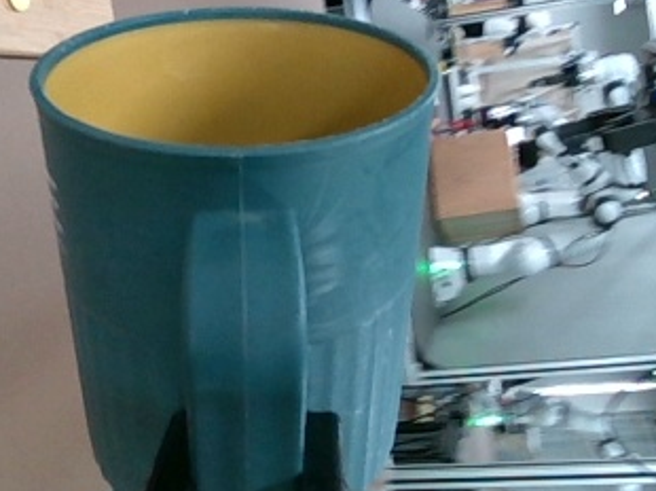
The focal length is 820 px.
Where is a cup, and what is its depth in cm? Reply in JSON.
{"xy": [240, 151], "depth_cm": 13.1}
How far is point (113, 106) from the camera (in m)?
0.181
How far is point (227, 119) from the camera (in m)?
0.201
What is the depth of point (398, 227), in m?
0.153
